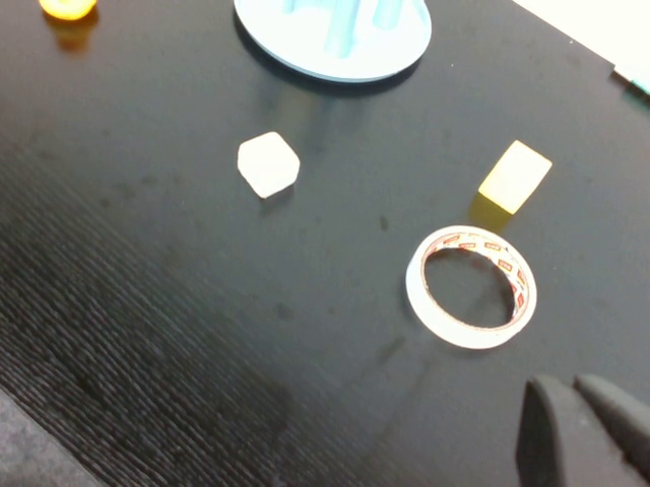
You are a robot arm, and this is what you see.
Now determine: the spot at pixel (464, 40) or the spot at pixel (29, 73), which is farther from the camera?
(A) the spot at pixel (29, 73)
(B) the spot at pixel (464, 40)
(B)
Now determine: the spot at pixel (336, 251) or the spot at pixel (398, 137), which is farther from the camera?
(A) the spot at pixel (336, 251)
(B) the spot at pixel (398, 137)
(B)
Now determine: the spot at pixel (28, 396) or the stand at (335, 42), which is farther from the camera?
(A) the spot at pixel (28, 396)
(B) the stand at (335, 42)
(B)
Now determine: the spot at pixel (495, 116) or the spot at pixel (112, 439), which is farther from the camera?
(A) the spot at pixel (495, 116)
(B) the spot at pixel (112, 439)
(A)
For the log: distance between the stand at (335, 42) and the spot at pixel (464, 40)?
(A) 7.8 cm
(B) 14.7 cm
(B)
In three-dimensional space, how far apart are the spot at pixel (336, 251) and the spot at pixel (398, 137)?
(A) 13.6 cm
(B) 29.7 cm
(A)
